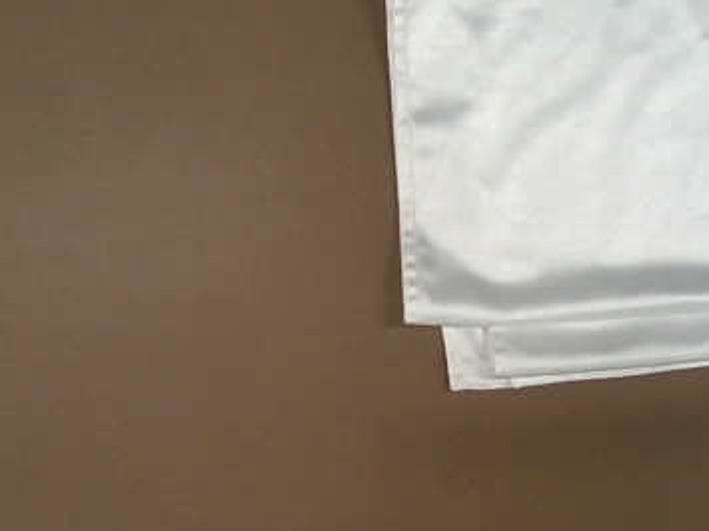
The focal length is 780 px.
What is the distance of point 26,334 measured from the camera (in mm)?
582

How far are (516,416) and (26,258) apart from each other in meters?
0.385

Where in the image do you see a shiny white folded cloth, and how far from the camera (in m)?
[690, 80], 0.567 m

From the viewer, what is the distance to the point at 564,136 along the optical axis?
0.569 meters

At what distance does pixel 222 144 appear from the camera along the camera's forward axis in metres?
0.579

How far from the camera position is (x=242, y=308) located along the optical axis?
1.897ft

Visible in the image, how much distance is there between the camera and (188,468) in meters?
0.579

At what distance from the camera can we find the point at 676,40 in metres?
0.567

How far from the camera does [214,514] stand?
0.578 metres

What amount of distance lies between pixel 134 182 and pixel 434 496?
324 mm

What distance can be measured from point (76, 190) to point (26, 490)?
0.232 meters

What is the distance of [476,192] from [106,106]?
0.279 metres

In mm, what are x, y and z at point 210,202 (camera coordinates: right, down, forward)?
(-106, -46, 579)

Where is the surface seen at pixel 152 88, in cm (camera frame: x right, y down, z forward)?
(-14.8, -12.9, 58.0)

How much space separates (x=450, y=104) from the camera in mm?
571
